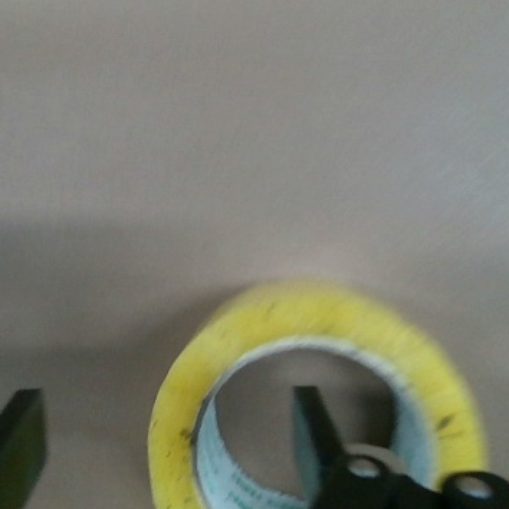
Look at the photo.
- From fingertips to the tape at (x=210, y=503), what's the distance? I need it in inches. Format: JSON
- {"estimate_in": 1.4}
